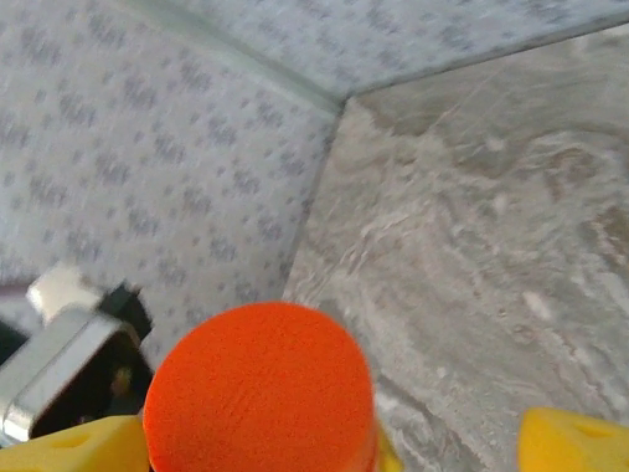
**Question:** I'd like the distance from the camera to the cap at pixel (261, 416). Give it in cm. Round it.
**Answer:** 10 cm.

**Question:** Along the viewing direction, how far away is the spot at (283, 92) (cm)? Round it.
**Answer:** 81 cm.

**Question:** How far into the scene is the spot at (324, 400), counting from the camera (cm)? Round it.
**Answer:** 10 cm.

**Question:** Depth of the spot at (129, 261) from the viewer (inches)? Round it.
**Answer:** 28 in.

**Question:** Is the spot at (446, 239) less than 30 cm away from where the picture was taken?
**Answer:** No.

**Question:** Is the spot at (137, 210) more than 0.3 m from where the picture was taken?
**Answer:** Yes.

